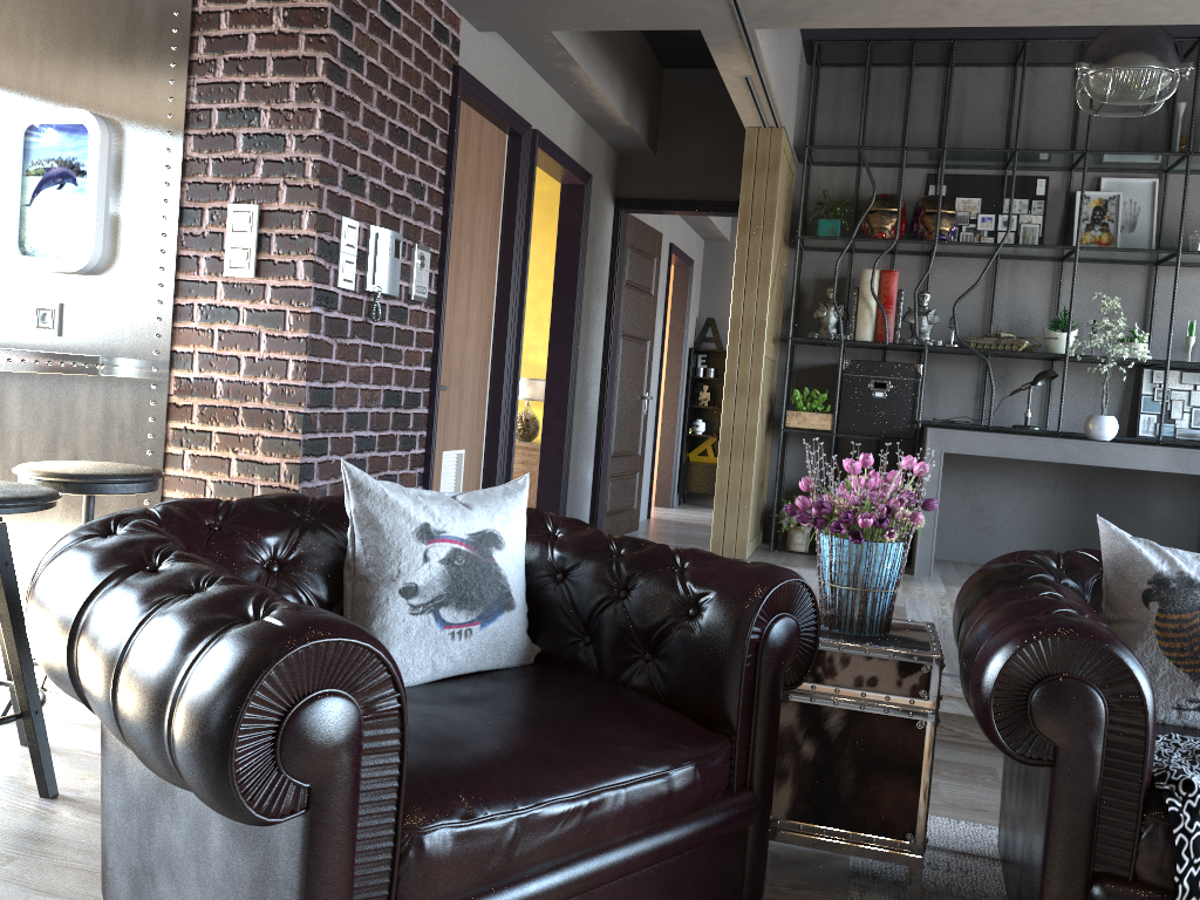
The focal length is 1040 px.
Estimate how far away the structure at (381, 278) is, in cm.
413.5
